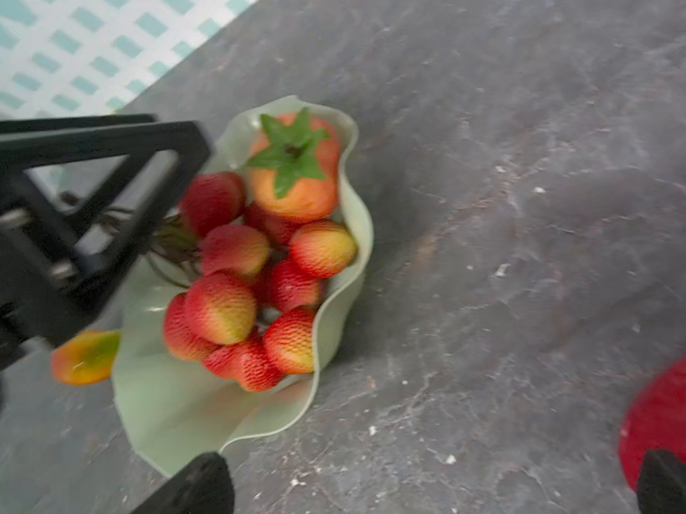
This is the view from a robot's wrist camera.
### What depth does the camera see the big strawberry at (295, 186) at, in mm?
approximately 233 millimetres

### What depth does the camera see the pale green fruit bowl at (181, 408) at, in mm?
approximately 315 millimetres

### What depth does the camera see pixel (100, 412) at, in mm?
approximately 478 millimetres

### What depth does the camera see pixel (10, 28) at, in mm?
approximately 680 millimetres

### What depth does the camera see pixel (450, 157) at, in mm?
approximately 275 millimetres

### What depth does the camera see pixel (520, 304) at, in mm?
approximately 215 millimetres

